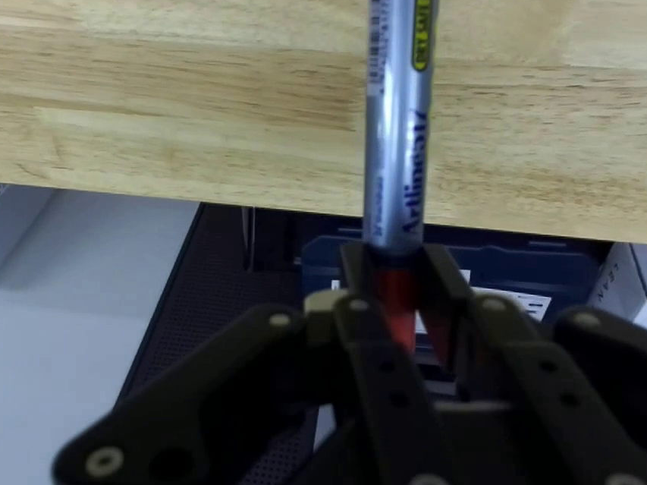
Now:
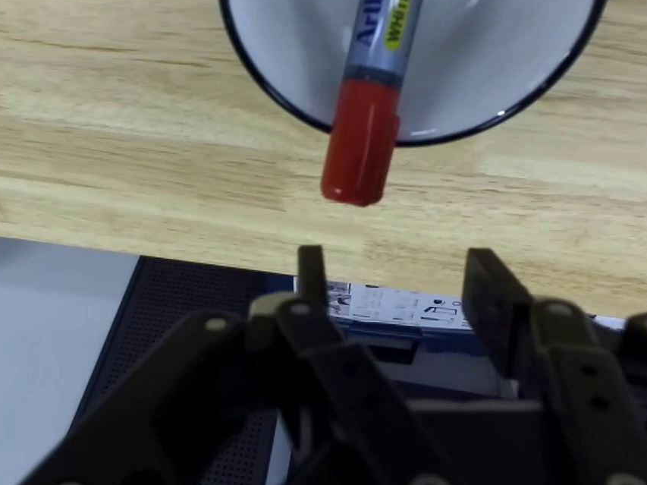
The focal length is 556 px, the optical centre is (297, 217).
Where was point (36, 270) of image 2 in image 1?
[64, 293]
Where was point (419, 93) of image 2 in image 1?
moved
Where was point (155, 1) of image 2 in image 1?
out of view
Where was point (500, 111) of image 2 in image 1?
moved
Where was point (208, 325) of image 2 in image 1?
on the gripper
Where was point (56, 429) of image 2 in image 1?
hidden
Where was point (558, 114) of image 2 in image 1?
out of view
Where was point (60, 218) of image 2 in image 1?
[118, 159]
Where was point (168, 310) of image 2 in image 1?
[198, 329]
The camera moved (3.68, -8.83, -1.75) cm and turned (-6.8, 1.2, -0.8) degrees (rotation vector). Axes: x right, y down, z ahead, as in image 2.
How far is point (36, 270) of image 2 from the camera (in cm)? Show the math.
Match in image 1: (64, 293)
Lens distortion: small
Without the rotation = (64, 293) rotated by (6.8, -1.2, 0.8) degrees = (52, 224)
Disparity in y = 224 - 270 = -46 px
Pixels from centre = 224 - 217 = 7 px
Depth = (focal length * move down - pixels from centre * move ahead) / disparity = (556 * (-8.83) - 7 * (-1.75)) / (-46) = (-4909.48 - (-12.25)) / (-46) = -4897.23 / (-46) = 106.5 cm
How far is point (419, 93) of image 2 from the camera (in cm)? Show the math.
Match in image 1: it moved, so can't triangulate
Depth ≈ 18.0 cm
